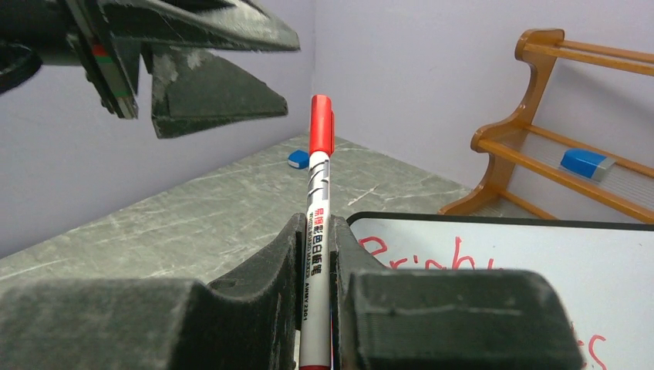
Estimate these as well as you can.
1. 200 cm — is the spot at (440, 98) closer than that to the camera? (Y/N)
Y
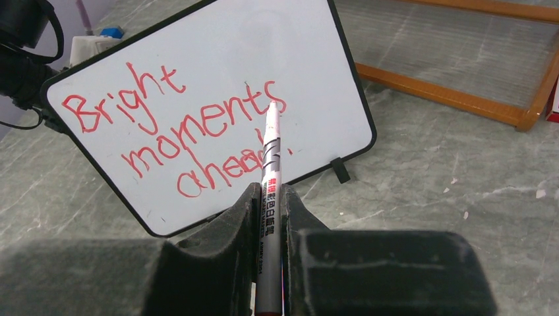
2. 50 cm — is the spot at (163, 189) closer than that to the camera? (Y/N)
Y
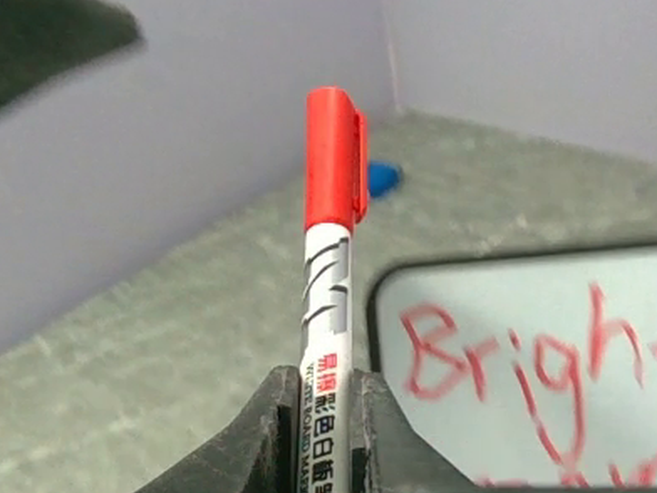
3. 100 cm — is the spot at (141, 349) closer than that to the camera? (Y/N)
Y
